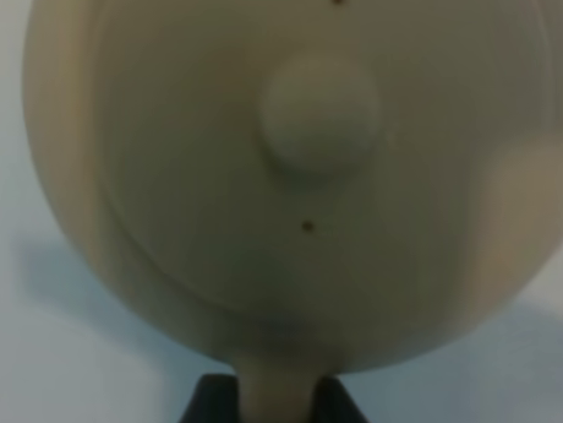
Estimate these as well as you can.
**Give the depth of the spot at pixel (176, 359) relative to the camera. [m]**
From the lens, the spot at pixel (176, 359) is about 0.244 metres away.

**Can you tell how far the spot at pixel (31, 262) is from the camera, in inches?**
From the viewpoint of this photo, the spot at pixel (31, 262) is 10.3 inches away.

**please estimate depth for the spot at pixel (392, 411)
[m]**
The range from the camera to the spot at pixel (392, 411) is 0.213 metres.

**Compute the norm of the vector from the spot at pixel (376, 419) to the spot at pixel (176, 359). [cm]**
The direct distance between the spot at pixel (376, 419) and the spot at pixel (176, 359) works out to 6.9 centimetres.

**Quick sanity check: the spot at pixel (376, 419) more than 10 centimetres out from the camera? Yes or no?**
Yes

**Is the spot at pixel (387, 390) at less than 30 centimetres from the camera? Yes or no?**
Yes

